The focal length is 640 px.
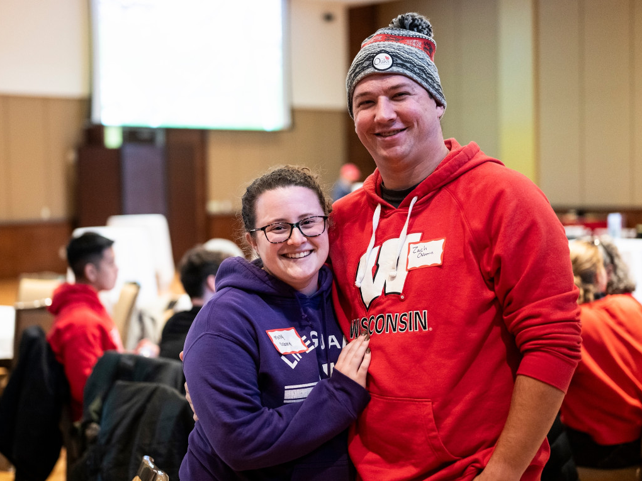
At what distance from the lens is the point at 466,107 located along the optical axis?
10656 mm

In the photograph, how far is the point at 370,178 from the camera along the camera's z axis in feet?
4.92

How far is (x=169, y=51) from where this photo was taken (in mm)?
10172

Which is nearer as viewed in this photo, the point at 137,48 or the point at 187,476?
the point at 187,476

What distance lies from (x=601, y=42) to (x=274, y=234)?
29.9 ft

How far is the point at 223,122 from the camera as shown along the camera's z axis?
35.9 feet

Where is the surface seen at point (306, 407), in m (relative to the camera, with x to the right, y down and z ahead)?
(-0.03, 0.33, 1.27)

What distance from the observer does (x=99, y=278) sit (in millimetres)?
3174

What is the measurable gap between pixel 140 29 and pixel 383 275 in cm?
959

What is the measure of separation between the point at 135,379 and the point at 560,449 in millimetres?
1426

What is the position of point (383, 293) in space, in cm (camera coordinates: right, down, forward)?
(13, 11, 129)

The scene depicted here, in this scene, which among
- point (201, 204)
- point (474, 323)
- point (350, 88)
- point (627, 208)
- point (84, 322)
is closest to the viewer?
point (474, 323)

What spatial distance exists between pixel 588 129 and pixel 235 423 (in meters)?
9.27

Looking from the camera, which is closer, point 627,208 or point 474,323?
point 474,323

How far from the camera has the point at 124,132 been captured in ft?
33.2

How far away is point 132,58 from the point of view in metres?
9.88

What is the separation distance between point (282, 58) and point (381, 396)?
1062cm

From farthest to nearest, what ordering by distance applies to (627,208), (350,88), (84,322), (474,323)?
(627,208) > (84,322) > (350,88) > (474,323)

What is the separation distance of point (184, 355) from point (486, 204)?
0.67m

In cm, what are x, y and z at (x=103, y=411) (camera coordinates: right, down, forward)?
(-74, 58, 217)

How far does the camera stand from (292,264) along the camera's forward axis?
4.53 feet

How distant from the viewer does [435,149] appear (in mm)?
1336

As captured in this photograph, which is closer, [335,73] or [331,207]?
[331,207]
